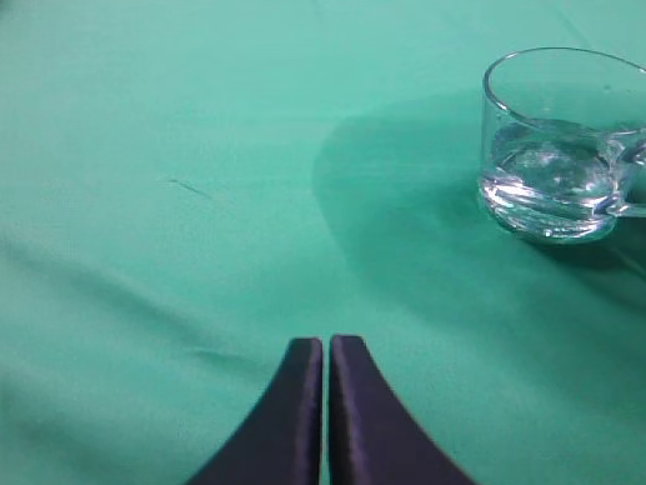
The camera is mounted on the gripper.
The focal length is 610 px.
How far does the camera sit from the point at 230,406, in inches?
It's roughly 10.3 in from the lens.

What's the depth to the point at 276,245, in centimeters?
33.5 cm or so.

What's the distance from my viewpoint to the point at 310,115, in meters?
I'd say 0.432 m.

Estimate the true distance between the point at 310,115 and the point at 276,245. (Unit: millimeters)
Roughly 134 mm in a straight line.

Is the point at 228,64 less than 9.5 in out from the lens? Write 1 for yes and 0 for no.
0

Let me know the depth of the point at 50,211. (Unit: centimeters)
The depth is 35.9 cm.

